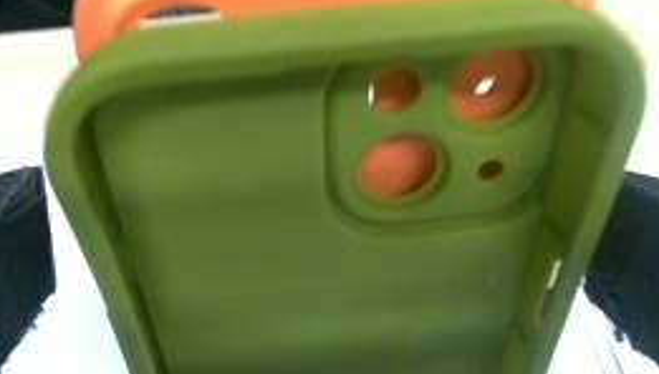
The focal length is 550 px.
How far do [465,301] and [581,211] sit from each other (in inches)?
1.16

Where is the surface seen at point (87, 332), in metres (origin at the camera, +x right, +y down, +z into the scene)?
(-0.091, 0.055, 0.201)

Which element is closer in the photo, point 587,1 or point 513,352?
point 587,1

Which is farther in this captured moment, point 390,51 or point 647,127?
point 647,127

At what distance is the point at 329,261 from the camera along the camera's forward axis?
0.090 metres

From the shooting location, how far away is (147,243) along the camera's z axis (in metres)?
0.083

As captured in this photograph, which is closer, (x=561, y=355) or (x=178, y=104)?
(x=178, y=104)

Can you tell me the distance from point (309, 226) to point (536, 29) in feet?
0.137

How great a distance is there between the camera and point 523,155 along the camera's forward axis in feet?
0.277

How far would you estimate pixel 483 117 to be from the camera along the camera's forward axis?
0.265ft

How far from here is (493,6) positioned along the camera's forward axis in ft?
0.223

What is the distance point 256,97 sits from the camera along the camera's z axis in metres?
0.070

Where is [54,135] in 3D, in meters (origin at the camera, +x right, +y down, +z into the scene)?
(-0.033, -0.006, 0.062)

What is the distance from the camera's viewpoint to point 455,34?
6.5 centimetres

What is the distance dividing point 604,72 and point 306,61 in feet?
0.123

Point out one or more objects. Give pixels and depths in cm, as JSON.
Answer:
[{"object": "green phone case", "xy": [342, 266], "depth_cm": 9.2}]

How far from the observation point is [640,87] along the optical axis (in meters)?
0.070
